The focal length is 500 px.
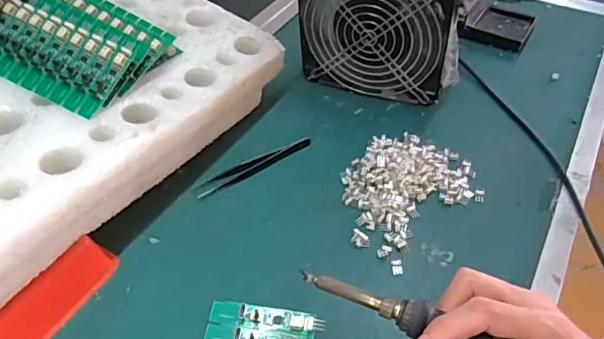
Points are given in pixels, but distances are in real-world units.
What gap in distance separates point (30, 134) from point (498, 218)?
1.213ft

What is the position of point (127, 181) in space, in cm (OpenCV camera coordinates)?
(-12.9, 0.9, 37.9)

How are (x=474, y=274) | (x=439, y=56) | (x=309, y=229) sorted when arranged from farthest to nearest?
(x=439, y=56) → (x=309, y=229) → (x=474, y=274)

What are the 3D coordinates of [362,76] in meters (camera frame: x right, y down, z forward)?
(0.064, -0.098, 0.514)

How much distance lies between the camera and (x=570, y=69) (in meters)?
0.546

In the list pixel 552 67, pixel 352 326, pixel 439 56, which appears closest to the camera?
pixel 352 326

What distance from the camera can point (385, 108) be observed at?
1.710 ft

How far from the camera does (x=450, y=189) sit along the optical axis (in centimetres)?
43.7

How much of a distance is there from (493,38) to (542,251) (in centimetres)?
29.4

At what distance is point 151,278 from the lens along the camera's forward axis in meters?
0.395

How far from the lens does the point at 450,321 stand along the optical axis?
27.5 centimetres

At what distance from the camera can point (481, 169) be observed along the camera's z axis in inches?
17.70

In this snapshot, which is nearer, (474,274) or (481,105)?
(474,274)

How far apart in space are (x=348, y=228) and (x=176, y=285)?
142 millimetres

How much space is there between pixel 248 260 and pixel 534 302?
21.2 centimetres

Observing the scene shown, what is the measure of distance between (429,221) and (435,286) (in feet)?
0.194

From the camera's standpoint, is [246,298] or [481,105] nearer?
[246,298]

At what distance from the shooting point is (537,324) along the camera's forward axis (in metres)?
0.275

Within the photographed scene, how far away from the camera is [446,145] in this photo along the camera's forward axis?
476 mm

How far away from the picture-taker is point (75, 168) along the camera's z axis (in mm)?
349

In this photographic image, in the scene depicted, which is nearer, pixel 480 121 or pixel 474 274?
pixel 474 274

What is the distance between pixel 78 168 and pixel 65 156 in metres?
0.014

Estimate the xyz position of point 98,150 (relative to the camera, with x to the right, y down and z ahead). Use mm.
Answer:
(-144, -14, 364)
